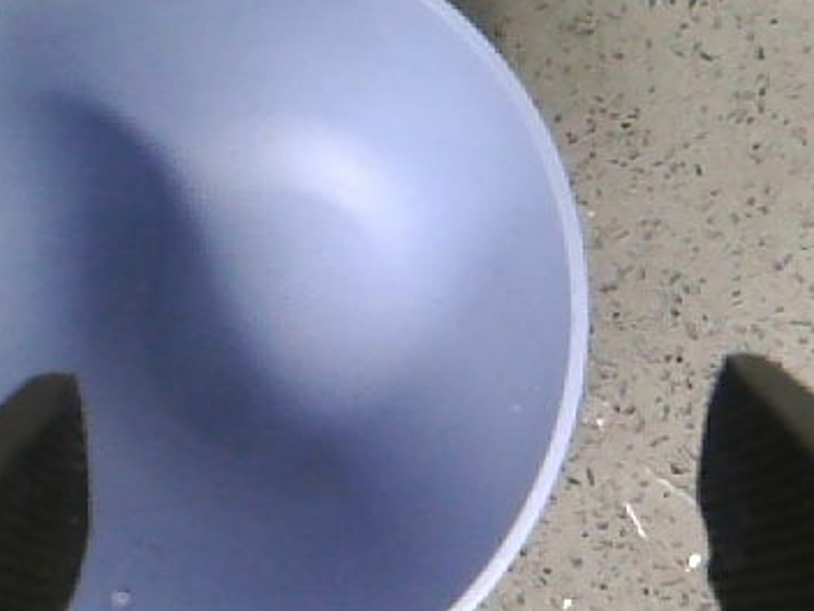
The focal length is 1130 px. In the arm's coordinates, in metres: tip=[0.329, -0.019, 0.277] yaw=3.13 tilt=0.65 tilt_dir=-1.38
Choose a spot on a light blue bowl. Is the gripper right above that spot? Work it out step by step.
Light blue bowl: pixel (202, 165)
Spot straight below the gripper: (492, 450)
Offset right in the image ≈ -0.071 m
Offset up in the image ≈ 0.070 m
Image right, in the arm's axes = (cos(yaw), sin(yaw)) = (cos(3.13), sin(3.13)) = (-1.000, 0.012)
Image up, in the arm's axes = (-sin(yaw), cos(yaw)) = (-0.012, -1.000)
Move = offset right * image right + offset up * image up = -0.071 * (-1.000, 0.012) + 0.070 * (-0.012, -1.000) = (0.070, -0.071) m
New position = tip + move = (0.329, -0.019) + (0.070, -0.071) = (0.399, -0.090) m
Length of the move = sqrt(0.070^2 + (-0.071)^2) = 0.100 m
Lined up (within 0.02 m)? 0.100 >= 0.02, so no
